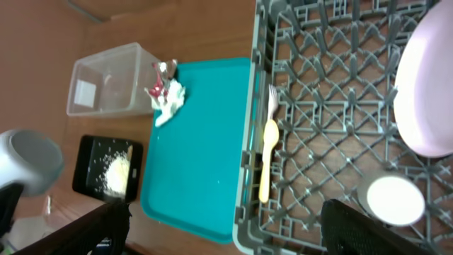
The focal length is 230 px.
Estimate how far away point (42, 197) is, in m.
0.863
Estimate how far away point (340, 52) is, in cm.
43.4
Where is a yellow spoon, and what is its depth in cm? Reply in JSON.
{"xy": [271, 128], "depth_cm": 42.9}
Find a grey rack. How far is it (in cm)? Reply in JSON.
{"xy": [328, 47], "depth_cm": 44.1}
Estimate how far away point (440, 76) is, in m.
0.292
